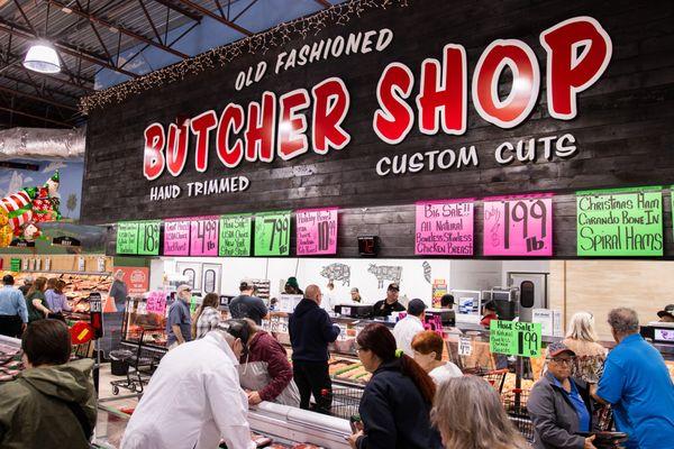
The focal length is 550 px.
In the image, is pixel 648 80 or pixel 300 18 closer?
pixel 648 80

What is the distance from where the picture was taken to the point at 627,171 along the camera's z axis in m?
4.97

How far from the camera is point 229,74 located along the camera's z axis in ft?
28.8

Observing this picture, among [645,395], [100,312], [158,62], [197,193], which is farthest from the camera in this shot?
[158,62]

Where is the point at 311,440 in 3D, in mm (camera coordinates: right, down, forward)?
(-158, 1349, 3434)

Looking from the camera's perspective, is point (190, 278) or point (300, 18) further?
point (190, 278)

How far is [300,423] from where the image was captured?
3.51 m

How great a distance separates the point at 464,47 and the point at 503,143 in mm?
1222

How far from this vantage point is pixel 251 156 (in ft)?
27.0

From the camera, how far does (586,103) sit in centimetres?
523

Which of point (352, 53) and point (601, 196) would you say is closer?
point (601, 196)

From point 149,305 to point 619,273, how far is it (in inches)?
347

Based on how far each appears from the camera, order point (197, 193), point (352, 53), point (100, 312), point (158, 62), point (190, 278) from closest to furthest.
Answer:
1. point (100, 312)
2. point (352, 53)
3. point (197, 193)
4. point (158, 62)
5. point (190, 278)

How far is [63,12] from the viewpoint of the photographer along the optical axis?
11.4 metres

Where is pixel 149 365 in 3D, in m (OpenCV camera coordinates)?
(-2.64, 1.99, 7.78)

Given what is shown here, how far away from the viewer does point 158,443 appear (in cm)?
275

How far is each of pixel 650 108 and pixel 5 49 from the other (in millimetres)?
15045

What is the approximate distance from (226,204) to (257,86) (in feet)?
6.08

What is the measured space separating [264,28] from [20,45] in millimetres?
8576

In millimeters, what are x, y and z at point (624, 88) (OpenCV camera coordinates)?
(2627, -1249, 5039)

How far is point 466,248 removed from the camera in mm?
6098

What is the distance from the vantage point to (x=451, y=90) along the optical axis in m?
6.16

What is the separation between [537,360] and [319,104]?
4270 millimetres
